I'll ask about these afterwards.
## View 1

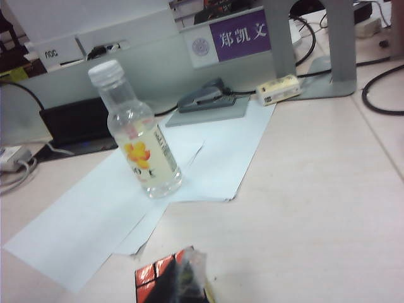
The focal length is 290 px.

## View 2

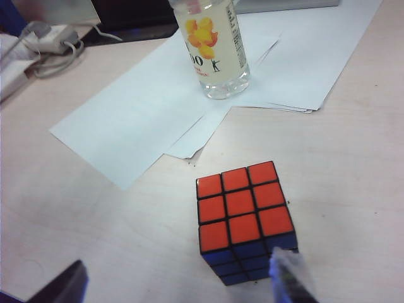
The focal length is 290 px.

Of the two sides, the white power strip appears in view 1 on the left.
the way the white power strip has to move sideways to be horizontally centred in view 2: right.
